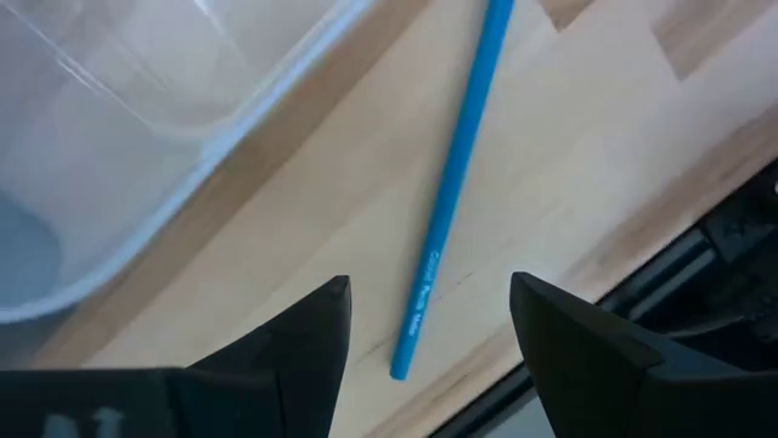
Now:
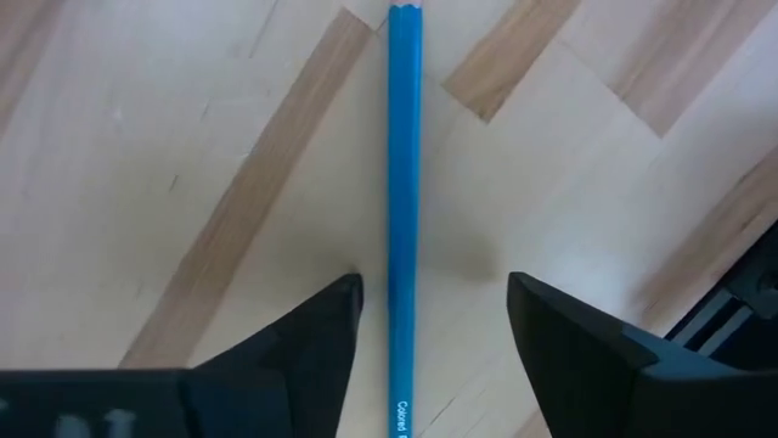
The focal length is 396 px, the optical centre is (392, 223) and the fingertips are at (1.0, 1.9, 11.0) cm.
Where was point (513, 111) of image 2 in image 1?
[578, 28]
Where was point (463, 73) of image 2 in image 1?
out of view
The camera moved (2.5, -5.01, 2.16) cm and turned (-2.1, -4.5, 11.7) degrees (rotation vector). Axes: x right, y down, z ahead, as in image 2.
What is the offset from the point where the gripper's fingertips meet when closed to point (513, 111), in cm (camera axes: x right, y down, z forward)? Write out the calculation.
In image 1: (578, 28)
Lens distortion: small
Corrected for the turn = (578, 28) rotated by (2.1, 4.5, -11.7) degrees = (573, -37)
Shift in y = -37 − 111 = -148 px
Pixels from centre = -37 − 223 = -260 px
Depth = (focal length × move down − pixels from centre × move ahead) / shift = (396 × (-5.01) − (-260) × 2.16) / (-148) = (-1983.96 − (-561.6)) / (-148) = -1422.36 / (-148) = 9.6 cm
Right of the camera = (x − centre x) × depth / focal length = (513 − 392) × 9.6 / 396 = 2.9 cm
Down from the camera = (y − centre y) × depth / focal length = (111 − 223) × 9.6 / 396 = -2.7 cm
Offset = (right, down, depth) − fingertips = (2.9, -2.7, 9.6) − (1.0, 1.9, 11.0) = (1.9, -4.6, -1.4) cm
If I closed now, would that point be between the fingertips? no
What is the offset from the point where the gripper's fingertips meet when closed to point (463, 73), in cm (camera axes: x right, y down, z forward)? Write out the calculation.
In image 1: out of view, so can't triangulate
Depth ≈ 9.0 cm
Right of the camera = (x − centre x) × depth / focal length = (463 − 392) × 9.0 / 396 = 1.6 cm
Down from the camera = (y − centre y) × depth / focal length = (73 − 223) × 9.0 / 396 = -3.4 cm
Offset = (right, down, depth) − fingertips = (1.6, -3.4, 9.0) − (1.0, 1.9, 11.0) = (0.6, -5.3, -2.0) cm
If I closed now, would that point be between the fingertips? no
